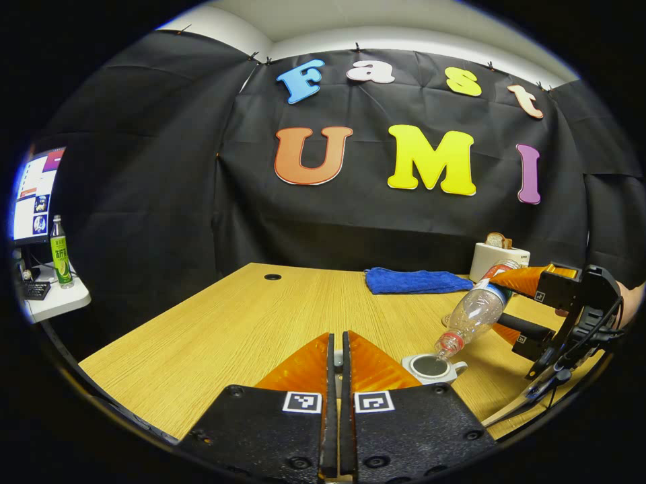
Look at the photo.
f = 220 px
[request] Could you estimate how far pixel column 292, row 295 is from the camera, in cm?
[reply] Around 50.1 cm.
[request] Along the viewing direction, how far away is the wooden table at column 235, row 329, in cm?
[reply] Around 31.6 cm.
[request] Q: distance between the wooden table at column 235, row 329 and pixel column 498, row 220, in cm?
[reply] Around 89.1 cm.
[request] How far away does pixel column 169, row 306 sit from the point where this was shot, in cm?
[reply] Around 62.9 cm.
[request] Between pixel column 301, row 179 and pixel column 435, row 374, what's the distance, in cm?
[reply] Around 75.5 cm.
